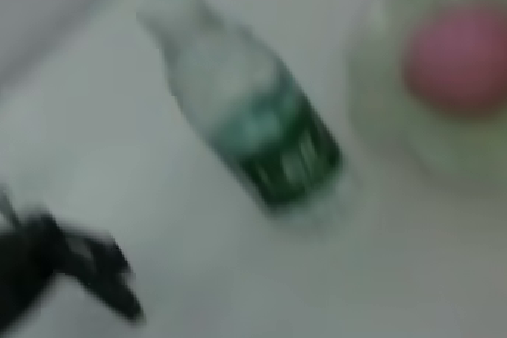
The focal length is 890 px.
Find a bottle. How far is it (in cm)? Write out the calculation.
Location: (236, 92)
Edges: (196, 129), (278, 57)
Apparent size = sqrt((278 - 196)**2 + (129 - 57)**2) = 109 px
Physical size ~ 5.6 cm
Depth = focal length * physical size / apparent size = 890 * 5.6 / 109 = 45.7 cm
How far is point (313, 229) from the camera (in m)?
0.515
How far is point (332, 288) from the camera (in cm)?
48.6
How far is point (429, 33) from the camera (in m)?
0.487
